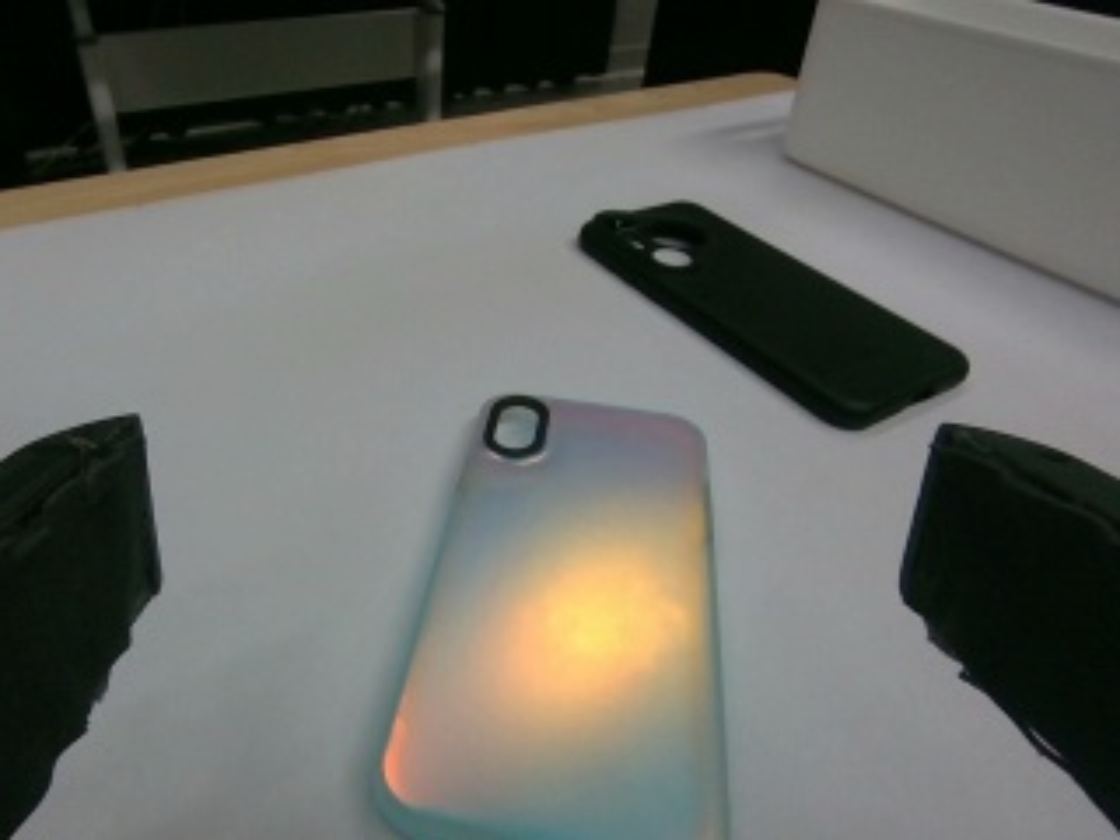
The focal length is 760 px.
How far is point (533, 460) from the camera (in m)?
0.234
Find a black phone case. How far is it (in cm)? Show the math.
Position in the image: (768, 306)
Opposite edges: (592, 218), (919, 401)
Span in pixels = √((919 - 592)² + (401 - 218)²) = 375 px
True span ≈ 16.1 cm
Depth = focal length · true span / span in pixels = 760 · 16.1 / 375 = 32.6 cm
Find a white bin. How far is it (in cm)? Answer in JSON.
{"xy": [1009, 134], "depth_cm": 36.1}
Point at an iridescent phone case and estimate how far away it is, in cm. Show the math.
Position in the image: (575, 614)
Opposite edges: (421, 617), (712, 617)
Span in pixels = 712 - 421 = 291 px
True span ≈ 7.4 cm
Depth = focal length · true span / span in pixels = 760 · 7.4 / 291 = 19.3 cm
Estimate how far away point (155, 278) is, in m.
0.323
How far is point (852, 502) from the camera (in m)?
0.242
